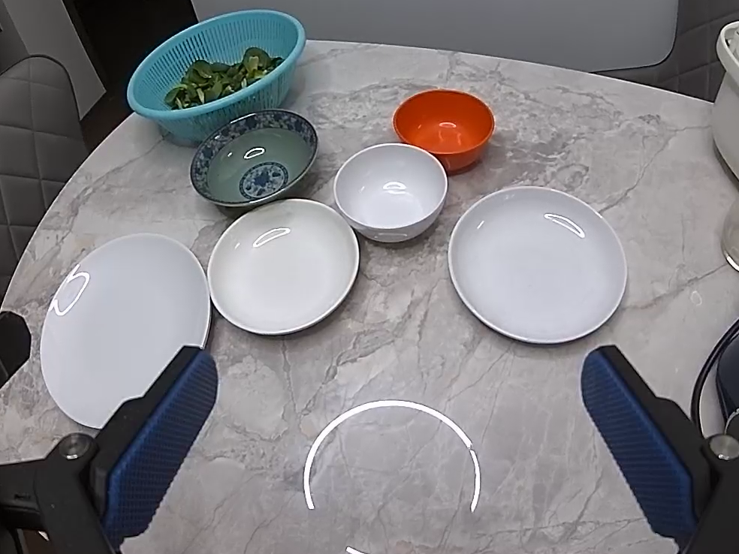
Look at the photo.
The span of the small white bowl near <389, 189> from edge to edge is 12 cm.
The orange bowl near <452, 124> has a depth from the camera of 54 cm.
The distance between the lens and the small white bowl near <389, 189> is 51 cm.
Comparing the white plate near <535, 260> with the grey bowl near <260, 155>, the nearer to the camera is the white plate.
